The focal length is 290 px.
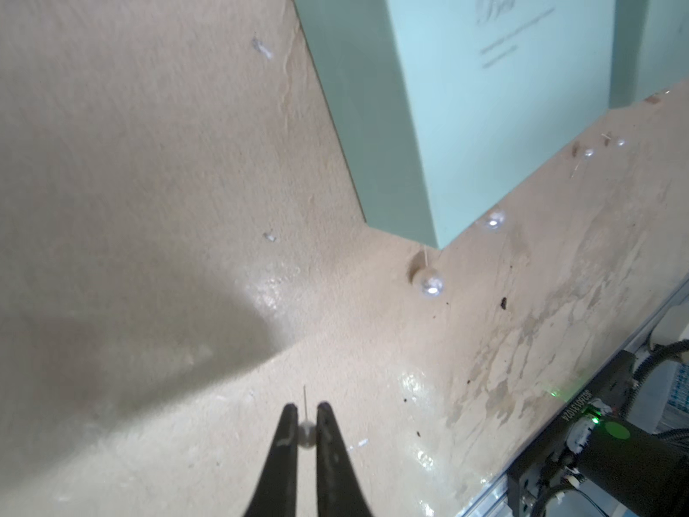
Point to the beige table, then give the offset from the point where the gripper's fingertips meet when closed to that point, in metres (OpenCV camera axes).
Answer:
(132, 224), offset (-0.044, -0.056, -0.025)

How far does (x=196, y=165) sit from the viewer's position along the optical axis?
0.075m

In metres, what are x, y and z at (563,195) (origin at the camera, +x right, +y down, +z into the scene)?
(0.129, -0.036, 0.191)

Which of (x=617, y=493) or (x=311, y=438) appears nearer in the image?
(x=311, y=438)

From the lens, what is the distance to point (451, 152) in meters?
0.080

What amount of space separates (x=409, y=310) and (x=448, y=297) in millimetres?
27

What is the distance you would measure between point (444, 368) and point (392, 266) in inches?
3.14

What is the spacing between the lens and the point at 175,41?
6.5cm

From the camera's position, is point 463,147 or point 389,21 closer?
point 389,21

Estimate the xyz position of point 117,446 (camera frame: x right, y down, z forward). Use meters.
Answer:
(-0.072, 0.056, 0.084)

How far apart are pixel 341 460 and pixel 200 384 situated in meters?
0.053

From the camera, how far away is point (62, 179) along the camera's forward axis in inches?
2.36

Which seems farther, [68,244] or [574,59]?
[574,59]

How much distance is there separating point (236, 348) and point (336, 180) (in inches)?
2.56

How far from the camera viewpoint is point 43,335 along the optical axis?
0.066 m

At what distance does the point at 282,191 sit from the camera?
9.1 centimetres

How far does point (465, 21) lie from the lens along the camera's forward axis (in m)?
0.071

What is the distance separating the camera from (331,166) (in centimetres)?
9.8
